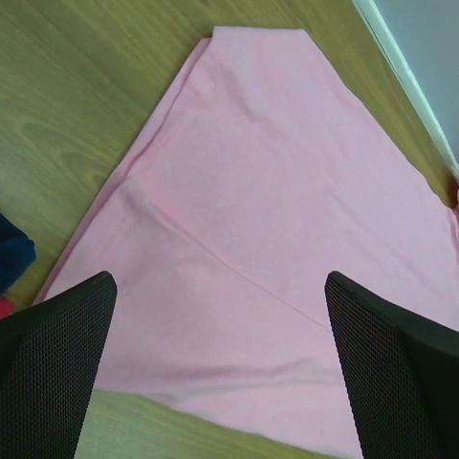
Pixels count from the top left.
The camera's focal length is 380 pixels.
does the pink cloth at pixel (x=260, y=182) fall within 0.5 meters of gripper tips Yes
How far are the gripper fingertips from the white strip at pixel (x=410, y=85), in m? 0.423 meters
